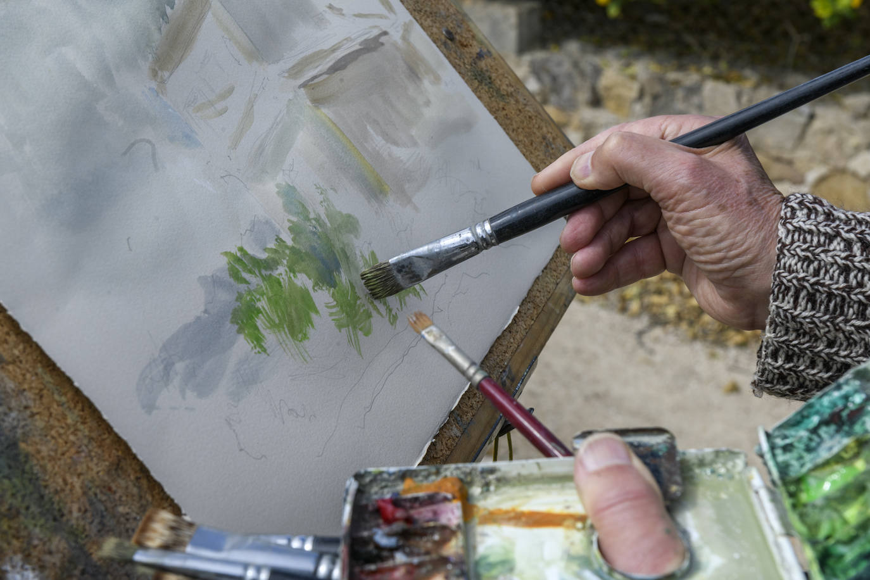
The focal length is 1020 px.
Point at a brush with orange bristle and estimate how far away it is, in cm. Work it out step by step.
Pixel: (490, 388)
Edge pixels: (411, 315), (570, 456)
Size in the image = sqrt((570 - 411)^2 + (456 - 315)^2) = 213 px
True size: about 8.0 cm
Depth = focal length * true size / size in the image = 1020 * 8.0 / 213 = 38.3 cm
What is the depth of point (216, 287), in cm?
40.8
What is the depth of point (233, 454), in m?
0.395
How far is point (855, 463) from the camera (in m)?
0.326
